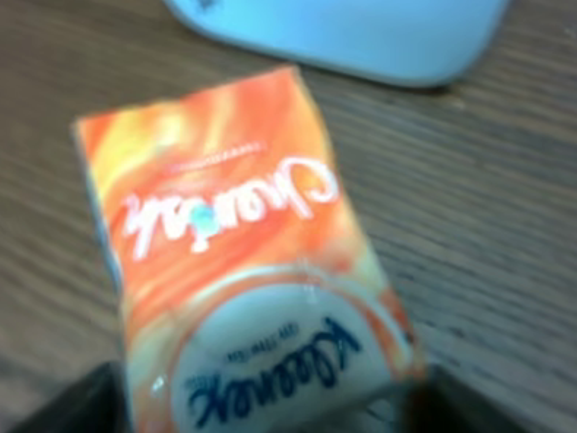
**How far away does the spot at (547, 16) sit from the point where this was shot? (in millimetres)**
Approximately 143 millimetres

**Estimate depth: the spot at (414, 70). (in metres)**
Approximately 0.129 metres

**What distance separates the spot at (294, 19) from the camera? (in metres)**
Approximately 0.127 metres

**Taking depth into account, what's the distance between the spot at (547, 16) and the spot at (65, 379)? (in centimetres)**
Approximately 16.6 centimetres

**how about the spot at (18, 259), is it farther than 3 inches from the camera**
Yes

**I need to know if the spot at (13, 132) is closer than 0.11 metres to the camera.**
No

